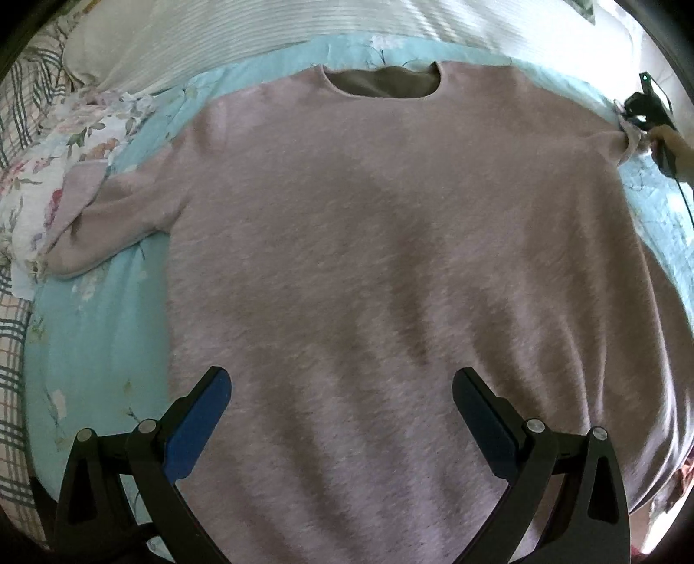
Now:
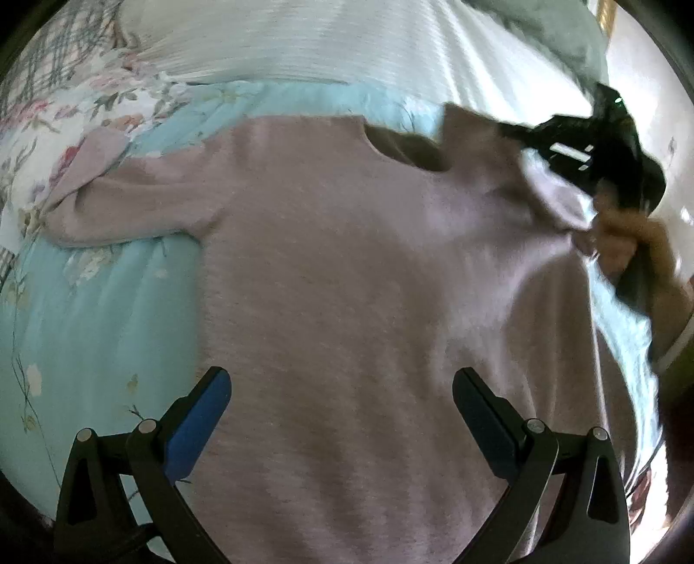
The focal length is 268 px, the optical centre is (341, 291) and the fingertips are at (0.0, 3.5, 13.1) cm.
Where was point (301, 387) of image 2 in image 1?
[270, 365]
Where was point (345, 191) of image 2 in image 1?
[309, 140]
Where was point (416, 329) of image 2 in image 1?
[404, 274]
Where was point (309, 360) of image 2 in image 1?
[276, 332]
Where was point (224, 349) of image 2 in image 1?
[189, 335]
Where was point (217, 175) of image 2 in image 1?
[181, 167]
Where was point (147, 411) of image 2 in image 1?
[141, 412]
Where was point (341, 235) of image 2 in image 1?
[306, 186]
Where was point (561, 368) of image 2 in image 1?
[610, 299]
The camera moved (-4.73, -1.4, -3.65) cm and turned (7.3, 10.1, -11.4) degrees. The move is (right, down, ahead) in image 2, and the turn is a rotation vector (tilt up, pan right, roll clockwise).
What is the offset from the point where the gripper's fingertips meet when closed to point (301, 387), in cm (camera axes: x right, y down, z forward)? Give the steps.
Match in image 1: (270, 365)
Lens distortion: small
Without the rotation = (270, 365) rotated by (-7.3, -10.1, 11.4) degrees = (193, 387)
Disparity in x = 193 - 301 = -108 px
Pixels from centre = 193 - 341 = -148 px
Depth = (focal length × move right - pixels from centre × move ahead) / disparity = (268 × (-4.73) - (-148) × (-3.65)) / (-108) = (-1267.64 - 540.2) / (-108) = -1807.84 / (-108) = 16.7 cm
Right of the camera ≈ -2.7 cm
Down from the camera ≈ 6.3 cm
From the fingertips = (right, down, depth) - fingertips = (-2.7, 6.3, 16.7) - (0.0, 3.5, 13.1) = (-2.7, 2.8, 3.6) cm
Would the fingertips close on that exact spot? no
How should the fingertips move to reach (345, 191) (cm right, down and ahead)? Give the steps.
Match in image 1: (309, 140)
Lens distortion: large, but it has little effect on this depth
Without the rotation = (309, 140) rotated by (-7.3, -10.1, 11.4) degrees = (290, 171)
Disparity in x = 290 - 345 = -55 px
Pixels from centre = 290 - 341 = -51 px
Depth = (focal length × move right - pixels from centre × move ahead) / disparity = (268 × (-4.73) - (-51) × (-3.65)) / (-55) = (-1267.64 - 186.15) / (-55) = -1453.79 / (-55) = 26.4 cm
Right of the camera ≈ 0.4 cm
Down from the camera ≈ -10.4 cm
From the fingertips = (right, down, depth) - fingertips = (0.4, -10.4, 26.4) - (0.0, 3.5, 13.1) = (0.4, -13.9, 13.3) cm
Would the fingertips close on that exact spot? no
